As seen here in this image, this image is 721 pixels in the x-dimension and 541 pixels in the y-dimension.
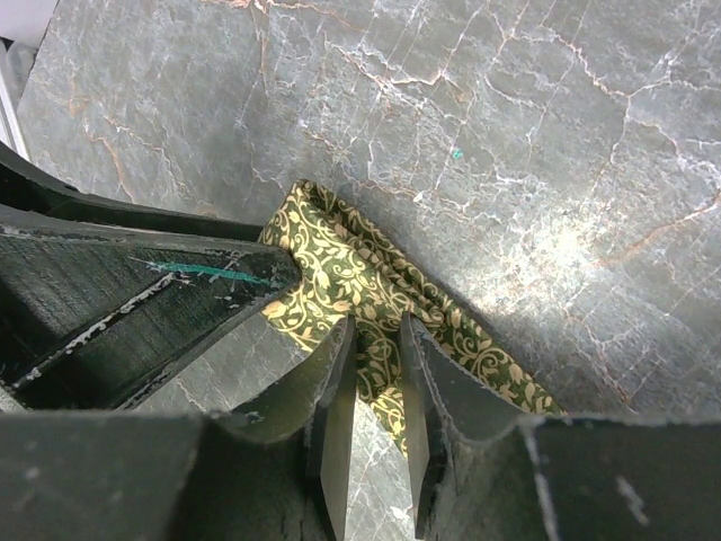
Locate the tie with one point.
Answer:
(348, 249)

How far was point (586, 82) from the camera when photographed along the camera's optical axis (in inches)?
4.98

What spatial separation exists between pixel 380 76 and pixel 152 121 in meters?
0.15

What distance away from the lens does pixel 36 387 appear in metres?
0.13

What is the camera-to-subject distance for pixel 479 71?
146mm

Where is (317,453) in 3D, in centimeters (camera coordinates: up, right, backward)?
(-2.4, -0.6, -6.5)

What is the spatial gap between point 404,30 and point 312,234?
7.6 centimetres

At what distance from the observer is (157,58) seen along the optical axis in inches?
10.12

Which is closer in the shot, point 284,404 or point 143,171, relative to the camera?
point 284,404

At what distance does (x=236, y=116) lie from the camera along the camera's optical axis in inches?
8.56

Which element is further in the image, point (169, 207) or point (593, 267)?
point (169, 207)

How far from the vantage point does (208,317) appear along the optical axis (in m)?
0.15

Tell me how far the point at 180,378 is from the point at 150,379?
108 millimetres

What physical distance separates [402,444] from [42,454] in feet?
0.44

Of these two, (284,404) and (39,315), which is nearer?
(284,404)

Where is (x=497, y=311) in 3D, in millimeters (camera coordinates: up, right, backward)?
(-12, 41, -143)

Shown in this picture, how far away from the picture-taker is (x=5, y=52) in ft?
1.36

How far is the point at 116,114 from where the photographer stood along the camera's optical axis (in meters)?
0.28
